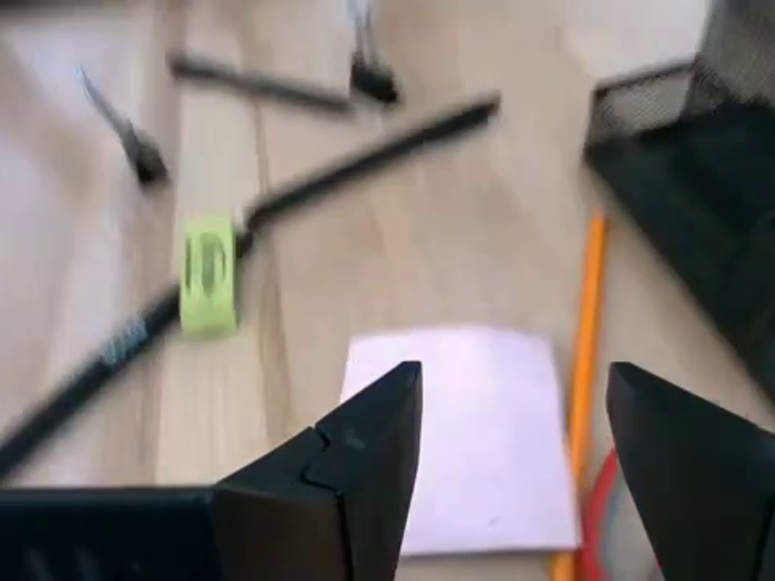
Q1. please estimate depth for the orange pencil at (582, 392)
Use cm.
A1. 18 cm

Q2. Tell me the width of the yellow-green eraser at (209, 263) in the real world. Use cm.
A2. 2 cm

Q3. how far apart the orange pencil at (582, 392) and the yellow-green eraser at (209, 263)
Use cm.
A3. 15 cm

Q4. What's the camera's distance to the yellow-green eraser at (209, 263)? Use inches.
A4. 8 in

